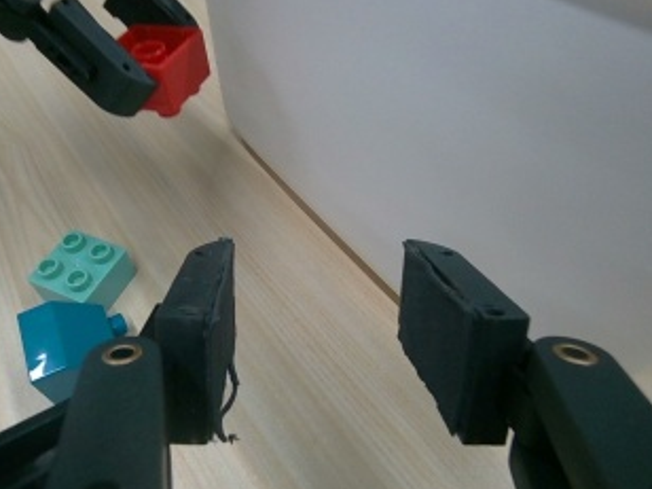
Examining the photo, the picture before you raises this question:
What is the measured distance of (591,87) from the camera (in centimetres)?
9.6

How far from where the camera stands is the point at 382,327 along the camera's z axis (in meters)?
0.206

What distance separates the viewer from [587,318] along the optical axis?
135 millimetres

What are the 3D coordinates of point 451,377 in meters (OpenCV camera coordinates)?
(0.021, 0.022, 0.079)

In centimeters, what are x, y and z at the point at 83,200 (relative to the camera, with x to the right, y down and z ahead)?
(-13.5, -2.5, 24.4)

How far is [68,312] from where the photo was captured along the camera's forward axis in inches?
6.71

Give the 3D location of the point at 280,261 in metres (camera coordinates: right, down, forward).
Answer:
(-0.023, 0.008, 0.225)

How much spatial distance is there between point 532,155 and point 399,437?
0.115 metres

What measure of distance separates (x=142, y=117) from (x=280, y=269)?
0.506 ft

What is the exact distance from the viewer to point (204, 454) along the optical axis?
6.57 inches

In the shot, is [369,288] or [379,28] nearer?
[379,28]

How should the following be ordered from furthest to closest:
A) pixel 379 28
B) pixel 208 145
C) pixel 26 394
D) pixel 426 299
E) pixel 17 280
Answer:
pixel 208 145 → pixel 17 280 → pixel 26 394 → pixel 379 28 → pixel 426 299

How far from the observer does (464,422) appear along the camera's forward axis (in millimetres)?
77

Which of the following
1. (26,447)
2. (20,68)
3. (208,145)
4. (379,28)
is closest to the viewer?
(26,447)

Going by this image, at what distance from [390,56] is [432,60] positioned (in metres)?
0.017

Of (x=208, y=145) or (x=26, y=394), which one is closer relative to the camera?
(x=26, y=394)

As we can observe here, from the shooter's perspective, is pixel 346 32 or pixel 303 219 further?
pixel 303 219

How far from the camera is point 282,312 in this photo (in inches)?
8.16

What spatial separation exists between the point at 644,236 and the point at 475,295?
5.5 centimetres

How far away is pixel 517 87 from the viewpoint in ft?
0.354

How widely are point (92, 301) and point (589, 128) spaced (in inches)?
7.27

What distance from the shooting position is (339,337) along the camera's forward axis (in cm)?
20.1

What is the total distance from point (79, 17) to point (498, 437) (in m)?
0.163
